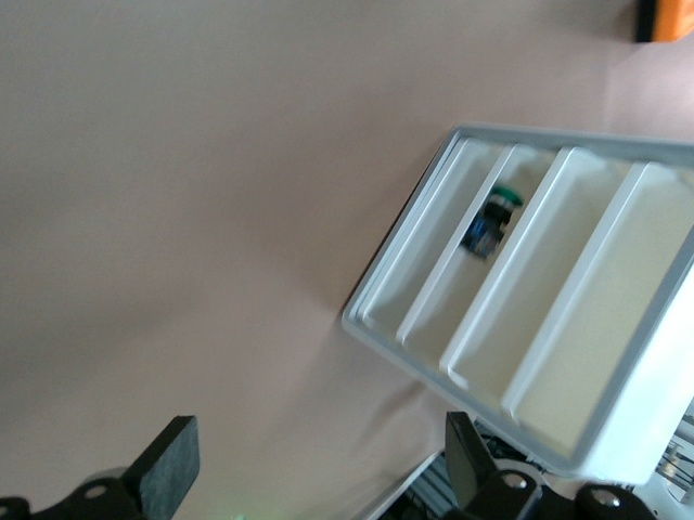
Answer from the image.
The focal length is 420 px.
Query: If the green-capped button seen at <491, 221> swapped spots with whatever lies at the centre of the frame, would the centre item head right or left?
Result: Right
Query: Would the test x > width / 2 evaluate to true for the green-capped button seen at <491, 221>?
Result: Yes
